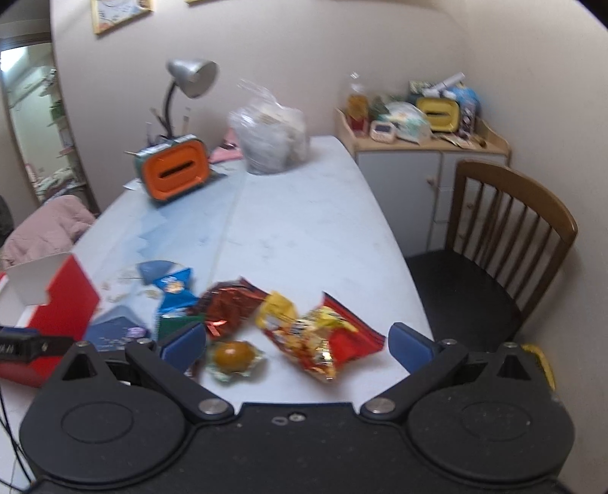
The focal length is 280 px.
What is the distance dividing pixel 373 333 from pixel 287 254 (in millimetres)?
229

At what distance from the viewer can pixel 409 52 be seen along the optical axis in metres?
0.831

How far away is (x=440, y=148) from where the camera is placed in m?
0.773

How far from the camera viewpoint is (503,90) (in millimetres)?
686

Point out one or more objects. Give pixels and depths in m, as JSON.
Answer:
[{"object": "orange sweet", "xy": [233, 353], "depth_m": 0.290}, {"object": "wooden chair", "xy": [510, 236], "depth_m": 0.699}, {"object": "cluttered cabinet", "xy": [418, 152], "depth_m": 0.783}]

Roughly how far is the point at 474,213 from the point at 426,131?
31.0 cm

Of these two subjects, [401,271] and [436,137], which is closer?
[401,271]

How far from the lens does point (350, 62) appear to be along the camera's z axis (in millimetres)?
877

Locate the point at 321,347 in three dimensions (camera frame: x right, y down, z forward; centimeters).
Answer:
(2.2, 8.3, 25.6)

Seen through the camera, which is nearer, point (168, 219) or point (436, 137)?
point (168, 219)

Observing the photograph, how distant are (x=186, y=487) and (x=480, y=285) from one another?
0.912 meters

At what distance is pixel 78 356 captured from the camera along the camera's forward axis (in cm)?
6.8

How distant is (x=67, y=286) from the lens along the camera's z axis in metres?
0.334

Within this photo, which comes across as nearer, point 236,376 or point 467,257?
point 236,376

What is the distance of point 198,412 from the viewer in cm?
5.3

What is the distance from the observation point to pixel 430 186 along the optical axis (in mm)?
849

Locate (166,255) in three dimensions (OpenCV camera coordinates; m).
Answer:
(-0.254, -0.007, 0.506)

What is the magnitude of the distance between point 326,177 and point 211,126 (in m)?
0.637
